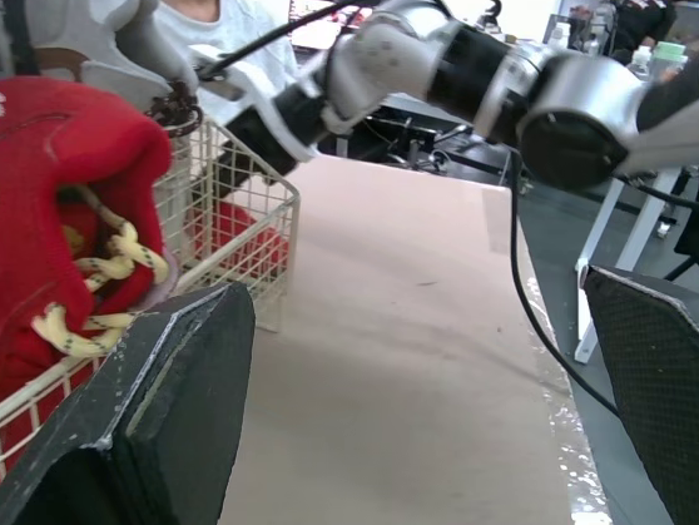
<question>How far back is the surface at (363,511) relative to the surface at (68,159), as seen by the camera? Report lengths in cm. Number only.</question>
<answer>9</answer>
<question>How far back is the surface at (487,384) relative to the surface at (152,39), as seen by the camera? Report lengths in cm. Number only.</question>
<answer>7</answer>
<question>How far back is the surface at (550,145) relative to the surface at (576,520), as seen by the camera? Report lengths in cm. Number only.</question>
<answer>4</answer>
